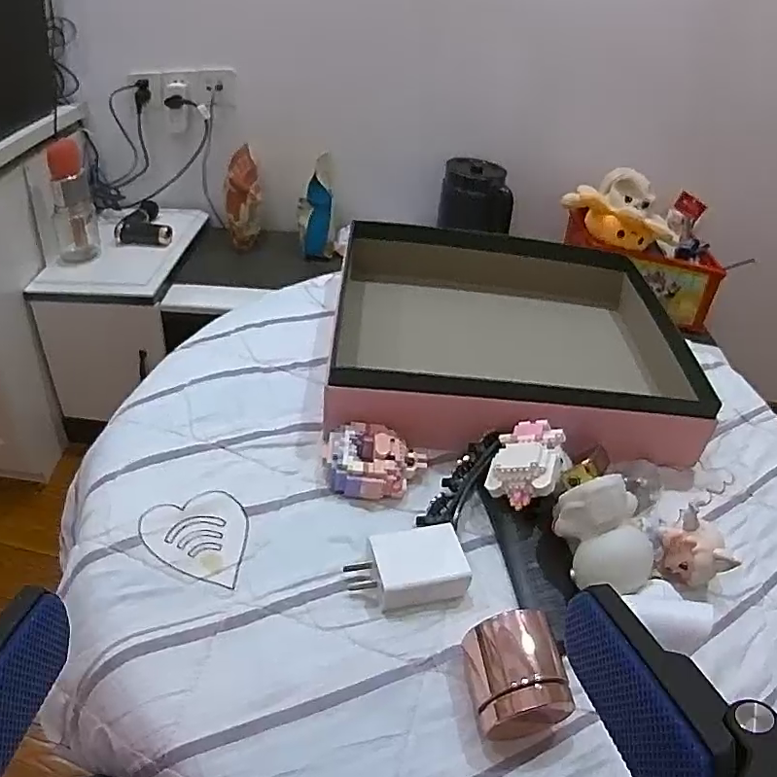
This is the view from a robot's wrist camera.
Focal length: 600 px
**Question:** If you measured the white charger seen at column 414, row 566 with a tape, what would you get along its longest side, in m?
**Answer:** Approximately 0.063 m.

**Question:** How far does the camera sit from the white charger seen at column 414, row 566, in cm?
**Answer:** About 31.1 cm.

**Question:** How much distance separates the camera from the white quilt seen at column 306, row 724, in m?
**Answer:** 0.259 m from the camera.

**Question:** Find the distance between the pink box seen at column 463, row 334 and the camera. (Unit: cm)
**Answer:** Around 50.6 cm.

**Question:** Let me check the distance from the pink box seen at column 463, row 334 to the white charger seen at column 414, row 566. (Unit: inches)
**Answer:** I get 10.2 in.

